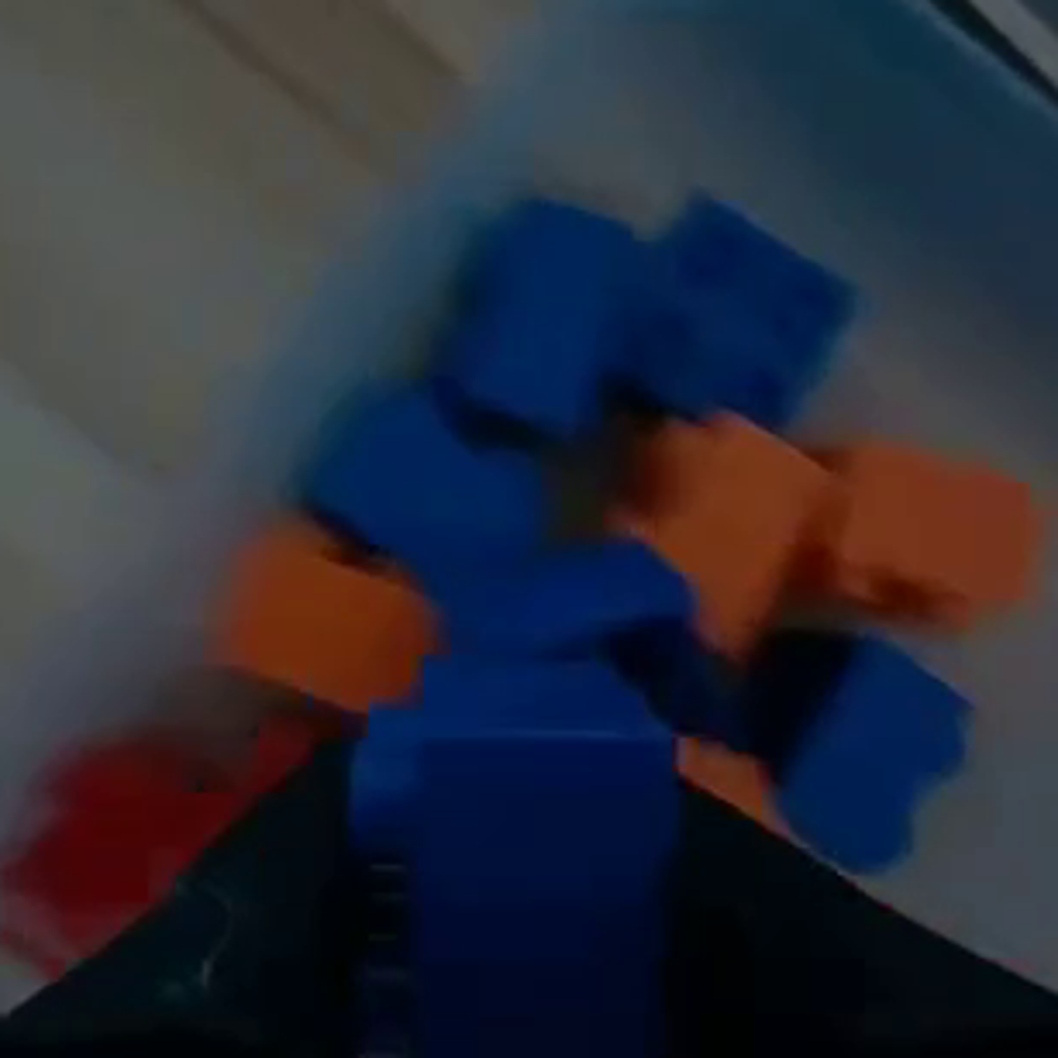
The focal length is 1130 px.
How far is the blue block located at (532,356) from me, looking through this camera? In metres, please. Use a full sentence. The range from the camera to the blue block located at (532,356) is 0.16 m.
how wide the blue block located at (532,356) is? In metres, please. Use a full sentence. Measured across, the blue block located at (532,356) comes to 0.02 m.
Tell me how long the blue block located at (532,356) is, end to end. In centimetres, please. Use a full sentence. End to end, the blue block located at (532,356) spans about 3 cm.
